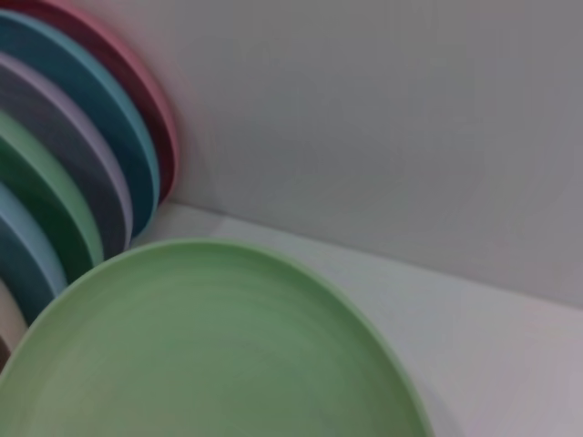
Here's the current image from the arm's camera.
The depth at pixel <370, 212> is 0.432 m.
The depth at pixel <482, 305> is 0.438 m.
The depth at pixel <253, 186> is 0.460 m.
The depth at pixel <468, 244> is 0.416 m.
The depth at pixel <534, 316> is 0.428 m.
The depth at pixel <431, 169> is 0.378 m.
The 3D distance between pixel <431, 169> and pixel <14, 76> comes to 0.276 m.
The distance from the camera to pixel <14, 76> is 0.347 m.
